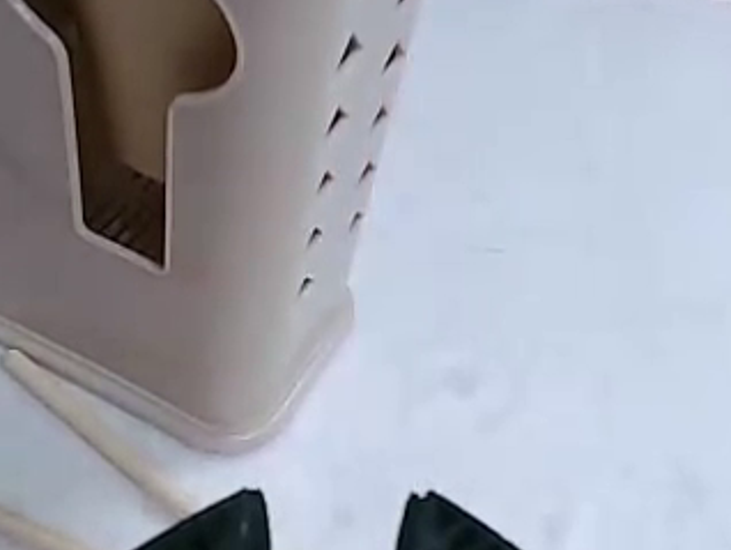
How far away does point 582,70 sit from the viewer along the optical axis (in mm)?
421

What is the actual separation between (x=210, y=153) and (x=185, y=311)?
0.175ft

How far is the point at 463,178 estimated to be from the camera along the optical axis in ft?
1.21

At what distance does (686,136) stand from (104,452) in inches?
9.92

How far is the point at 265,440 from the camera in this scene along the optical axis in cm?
27.7

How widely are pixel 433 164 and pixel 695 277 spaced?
0.10 meters

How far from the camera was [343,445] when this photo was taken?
0.927ft

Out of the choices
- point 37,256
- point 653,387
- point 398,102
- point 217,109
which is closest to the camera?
point 217,109

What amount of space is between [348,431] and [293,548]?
0.04 metres

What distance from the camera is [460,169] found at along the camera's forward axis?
37.2 centimetres

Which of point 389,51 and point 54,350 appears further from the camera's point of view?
point 54,350

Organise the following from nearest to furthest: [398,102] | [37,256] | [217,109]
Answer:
[217,109] → [37,256] → [398,102]

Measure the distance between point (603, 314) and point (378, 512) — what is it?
10.9 cm

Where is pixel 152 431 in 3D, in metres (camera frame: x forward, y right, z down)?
(0.275, -0.057, 0.042)

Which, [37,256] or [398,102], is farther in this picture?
[398,102]

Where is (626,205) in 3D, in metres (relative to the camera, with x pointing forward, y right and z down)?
(0.371, 0.092, -0.024)

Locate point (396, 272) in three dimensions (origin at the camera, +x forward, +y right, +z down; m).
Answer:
(0.333, 0.010, -0.001)

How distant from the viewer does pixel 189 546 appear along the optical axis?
0.12 metres

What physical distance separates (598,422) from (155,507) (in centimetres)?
13.1

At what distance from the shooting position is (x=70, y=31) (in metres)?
0.20

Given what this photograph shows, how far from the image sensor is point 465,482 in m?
0.28

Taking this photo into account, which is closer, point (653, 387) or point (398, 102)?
point (653, 387)

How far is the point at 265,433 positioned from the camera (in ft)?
0.91
